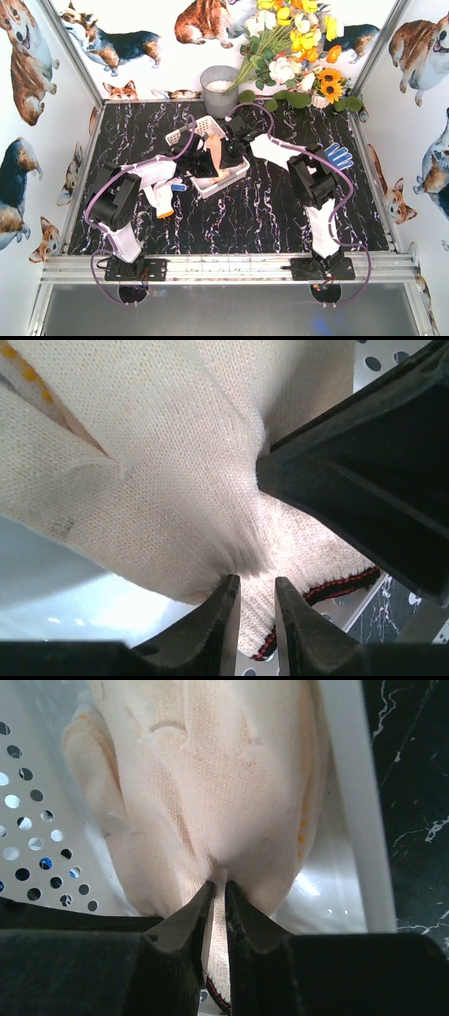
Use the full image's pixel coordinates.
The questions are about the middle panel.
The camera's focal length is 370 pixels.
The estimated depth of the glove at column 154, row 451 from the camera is 11.5 centimetres.
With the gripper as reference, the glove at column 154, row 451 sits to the left.
